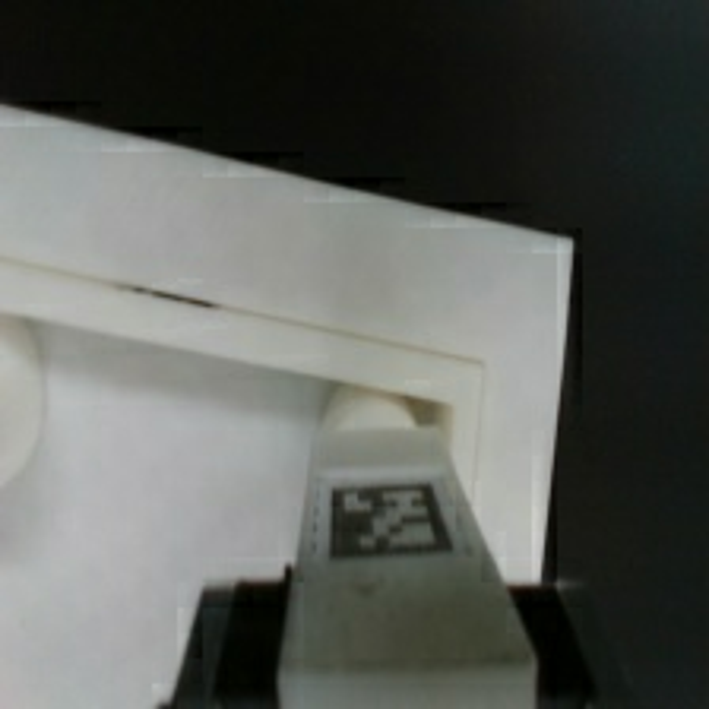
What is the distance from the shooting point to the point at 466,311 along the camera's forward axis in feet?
0.417

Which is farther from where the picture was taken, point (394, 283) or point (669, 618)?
point (669, 618)

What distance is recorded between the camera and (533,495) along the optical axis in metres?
0.133

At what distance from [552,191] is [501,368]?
45 millimetres

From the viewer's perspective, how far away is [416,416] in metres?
0.135

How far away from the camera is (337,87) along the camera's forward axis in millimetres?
147

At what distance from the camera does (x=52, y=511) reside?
0.498ft

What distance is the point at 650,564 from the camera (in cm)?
16.8

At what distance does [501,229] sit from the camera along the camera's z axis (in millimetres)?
126

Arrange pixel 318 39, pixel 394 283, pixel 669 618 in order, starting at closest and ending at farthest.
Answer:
1. pixel 394 283
2. pixel 318 39
3. pixel 669 618

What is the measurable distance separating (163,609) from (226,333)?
0.064 metres

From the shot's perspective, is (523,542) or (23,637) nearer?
(523,542)

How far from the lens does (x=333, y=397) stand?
14.8 centimetres

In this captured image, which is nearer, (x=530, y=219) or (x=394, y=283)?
(x=394, y=283)

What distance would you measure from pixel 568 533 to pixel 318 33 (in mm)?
119

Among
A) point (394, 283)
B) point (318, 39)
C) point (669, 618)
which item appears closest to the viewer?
point (394, 283)

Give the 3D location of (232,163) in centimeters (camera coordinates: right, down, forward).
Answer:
(-3.1, -2.5, 12.0)

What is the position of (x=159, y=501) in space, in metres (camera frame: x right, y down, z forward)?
(-0.061, 0.026, 0.153)

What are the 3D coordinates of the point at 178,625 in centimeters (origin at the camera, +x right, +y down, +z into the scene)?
(-5.7, 4.9, 15.7)

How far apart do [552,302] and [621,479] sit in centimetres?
5.9

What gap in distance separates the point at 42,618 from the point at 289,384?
0.286 feet

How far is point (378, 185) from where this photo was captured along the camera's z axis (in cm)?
15.0

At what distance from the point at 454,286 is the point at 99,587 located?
119 mm
